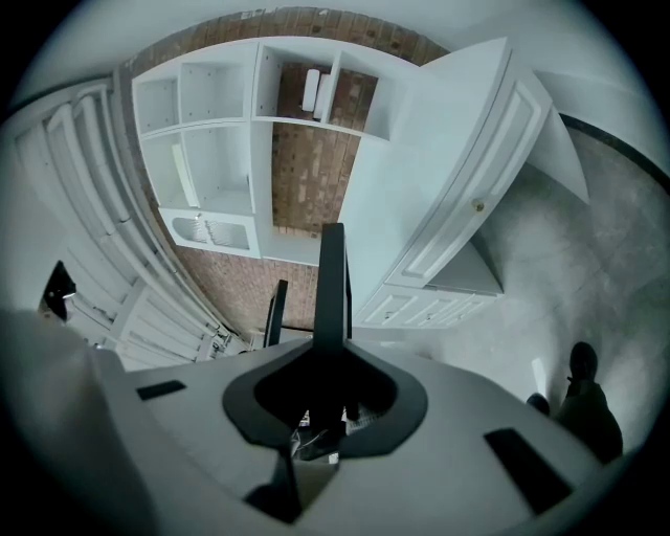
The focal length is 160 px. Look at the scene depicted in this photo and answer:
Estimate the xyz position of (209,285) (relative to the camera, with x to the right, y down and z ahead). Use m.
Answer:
(-1.671, 0.284, 1.878)

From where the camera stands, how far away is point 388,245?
42.6 cm

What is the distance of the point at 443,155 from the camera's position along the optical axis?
22.6 centimetres

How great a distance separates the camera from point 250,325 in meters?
2.952

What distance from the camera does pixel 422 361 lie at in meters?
0.067

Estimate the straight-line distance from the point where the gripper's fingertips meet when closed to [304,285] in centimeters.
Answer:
164.4

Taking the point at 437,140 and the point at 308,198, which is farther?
the point at 308,198

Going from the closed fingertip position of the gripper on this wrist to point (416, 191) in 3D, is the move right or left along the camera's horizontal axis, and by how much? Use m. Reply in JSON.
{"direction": "right", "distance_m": 0.201}

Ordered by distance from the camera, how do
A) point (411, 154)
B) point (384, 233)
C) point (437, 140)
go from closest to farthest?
1. point (437, 140)
2. point (411, 154)
3. point (384, 233)

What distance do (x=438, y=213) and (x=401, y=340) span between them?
4.285ft

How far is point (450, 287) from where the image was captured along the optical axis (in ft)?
1.599

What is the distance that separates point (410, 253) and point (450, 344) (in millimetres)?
947

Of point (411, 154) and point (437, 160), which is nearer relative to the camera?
point (437, 160)

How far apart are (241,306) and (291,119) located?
2535 millimetres

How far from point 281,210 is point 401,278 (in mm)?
906

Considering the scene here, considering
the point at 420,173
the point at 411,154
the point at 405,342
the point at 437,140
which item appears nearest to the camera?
the point at 437,140

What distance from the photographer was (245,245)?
2.803 ft

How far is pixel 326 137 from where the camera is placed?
69.1cm

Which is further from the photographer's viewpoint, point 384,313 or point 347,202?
point 347,202

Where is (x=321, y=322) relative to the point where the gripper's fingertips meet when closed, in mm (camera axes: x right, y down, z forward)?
(2, -17, -12)

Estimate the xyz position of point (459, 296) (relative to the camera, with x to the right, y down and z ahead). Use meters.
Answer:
(0.515, 0.129, 0.528)

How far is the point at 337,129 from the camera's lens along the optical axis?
44.6 cm

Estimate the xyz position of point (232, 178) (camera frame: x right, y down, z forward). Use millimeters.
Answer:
(-575, -508, 779)

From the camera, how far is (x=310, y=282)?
1.672m

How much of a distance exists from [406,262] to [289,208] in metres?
0.874

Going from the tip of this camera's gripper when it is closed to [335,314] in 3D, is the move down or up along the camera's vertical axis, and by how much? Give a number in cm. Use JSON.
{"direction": "up", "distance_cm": 2.2}

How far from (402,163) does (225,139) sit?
0.873 m
